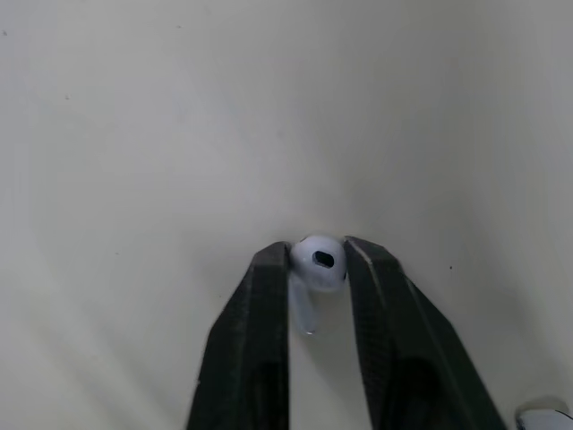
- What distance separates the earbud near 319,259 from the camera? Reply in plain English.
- About 0.097 meters from the camera.
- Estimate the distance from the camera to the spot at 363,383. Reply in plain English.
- Somewhere near 0.077 meters.
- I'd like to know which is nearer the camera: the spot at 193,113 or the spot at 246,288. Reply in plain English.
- The spot at 246,288 is closest.
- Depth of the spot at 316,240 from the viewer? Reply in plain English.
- Its depth is about 0.097 meters.
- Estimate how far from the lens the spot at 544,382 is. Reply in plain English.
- Somewhere near 0.105 meters.
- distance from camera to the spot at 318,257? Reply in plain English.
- 0.097 meters or so.
